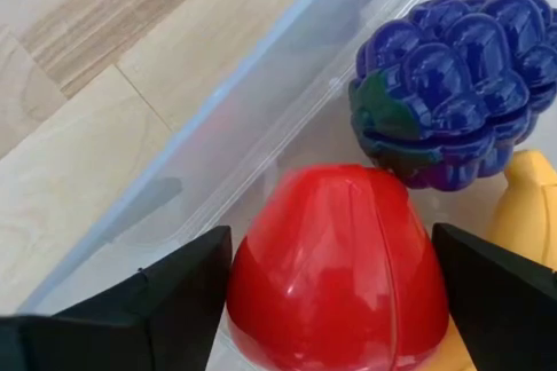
Viewing the camera frame correctly, on which side of the gripper is the yellow banana, left or right?
Right

Does hugging the left side of the frame give more or less clearance from the yellow banana than hugging the right side?
More

